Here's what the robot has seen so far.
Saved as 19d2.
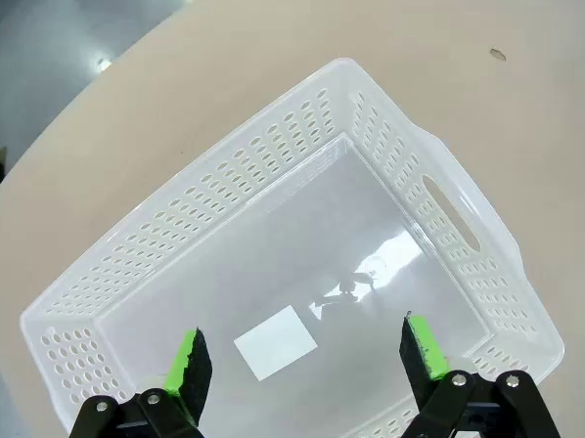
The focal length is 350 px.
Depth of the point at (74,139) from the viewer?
29.0 cm
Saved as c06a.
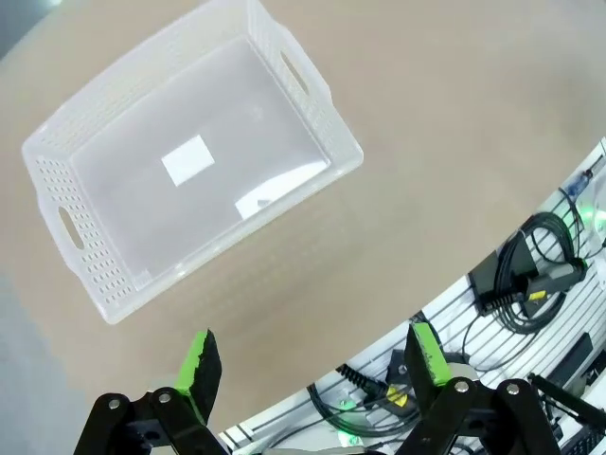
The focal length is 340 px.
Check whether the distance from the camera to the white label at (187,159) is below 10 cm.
No
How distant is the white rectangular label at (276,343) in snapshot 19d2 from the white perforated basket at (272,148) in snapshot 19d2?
13.2 cm
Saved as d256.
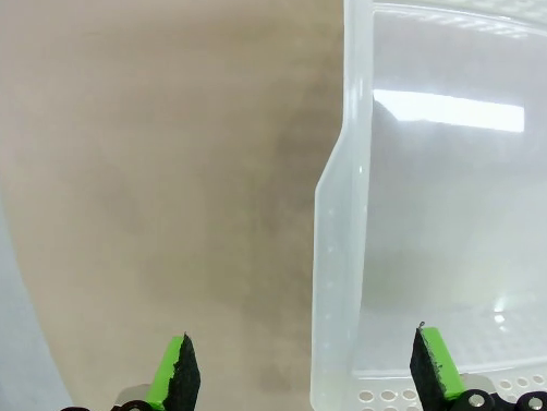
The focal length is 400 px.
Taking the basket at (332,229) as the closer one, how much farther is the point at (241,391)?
11.4 cm
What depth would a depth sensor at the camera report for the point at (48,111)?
16.6 cm
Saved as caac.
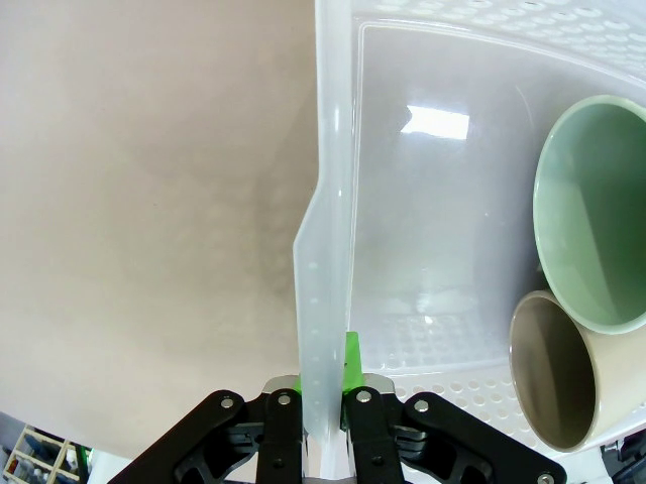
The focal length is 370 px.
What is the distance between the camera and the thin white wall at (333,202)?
8.0 cm
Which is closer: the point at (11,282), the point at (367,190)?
The point at (367,190)
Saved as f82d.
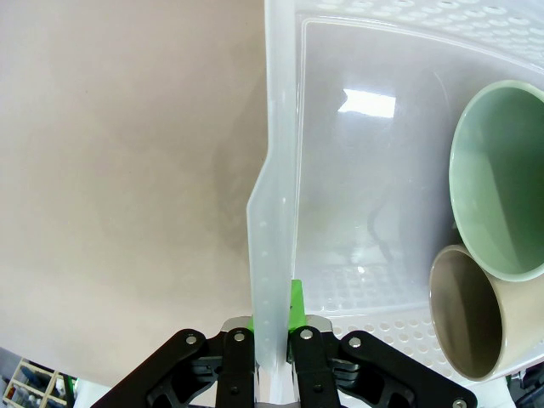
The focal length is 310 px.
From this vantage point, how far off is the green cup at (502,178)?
15.4 cm
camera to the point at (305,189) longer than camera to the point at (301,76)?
Yes
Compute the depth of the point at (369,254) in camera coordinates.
18.9 cm
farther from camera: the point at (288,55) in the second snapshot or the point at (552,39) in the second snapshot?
The point at (552,39) in the second snapshot
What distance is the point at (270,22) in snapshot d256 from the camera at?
14.6 cm
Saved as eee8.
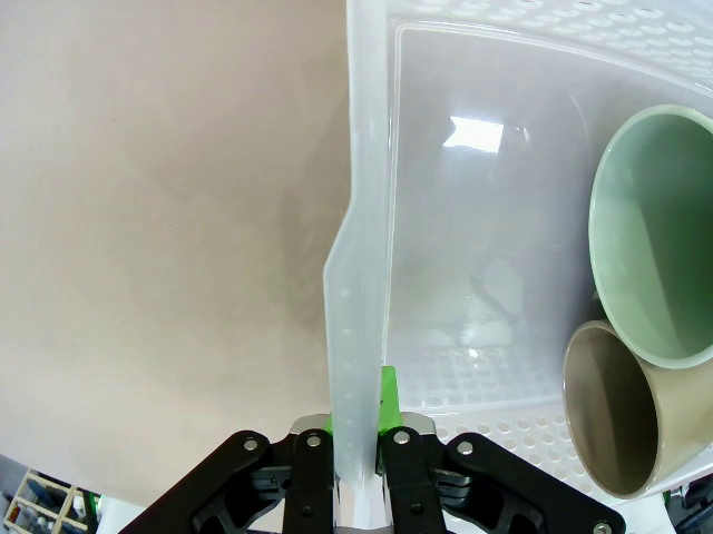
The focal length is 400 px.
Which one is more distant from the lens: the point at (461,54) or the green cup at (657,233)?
The green cup at (657,233)
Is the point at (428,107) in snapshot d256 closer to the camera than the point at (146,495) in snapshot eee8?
Yes
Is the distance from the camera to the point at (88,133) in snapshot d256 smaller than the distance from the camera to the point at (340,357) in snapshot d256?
No
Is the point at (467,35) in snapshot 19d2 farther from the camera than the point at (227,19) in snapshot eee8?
Yes
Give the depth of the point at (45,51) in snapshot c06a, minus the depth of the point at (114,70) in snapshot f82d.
19.6 cm
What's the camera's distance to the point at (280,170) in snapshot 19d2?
24.4 cm
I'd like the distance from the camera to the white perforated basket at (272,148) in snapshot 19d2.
21.0 cm
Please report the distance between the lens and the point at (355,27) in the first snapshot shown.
26.4 cm
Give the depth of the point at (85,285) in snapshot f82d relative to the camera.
20.8 cm
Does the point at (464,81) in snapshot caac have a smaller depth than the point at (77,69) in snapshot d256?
Yes
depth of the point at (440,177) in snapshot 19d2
16.9 cm
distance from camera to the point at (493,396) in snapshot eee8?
21.0 cm
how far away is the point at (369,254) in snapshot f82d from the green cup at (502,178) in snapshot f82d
10.1 cm
